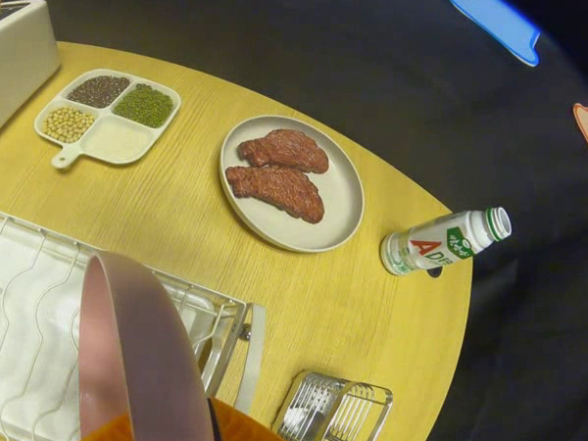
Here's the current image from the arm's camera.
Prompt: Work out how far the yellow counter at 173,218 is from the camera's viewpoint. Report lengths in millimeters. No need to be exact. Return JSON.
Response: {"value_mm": 331}

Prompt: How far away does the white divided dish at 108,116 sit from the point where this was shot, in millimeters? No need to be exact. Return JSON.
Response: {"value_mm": 331}

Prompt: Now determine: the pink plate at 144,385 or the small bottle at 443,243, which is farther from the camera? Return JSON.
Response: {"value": "small bottle"}

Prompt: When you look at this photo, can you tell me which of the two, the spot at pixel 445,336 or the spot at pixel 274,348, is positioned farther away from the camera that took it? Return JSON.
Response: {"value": "spot at pixel 445,336"}

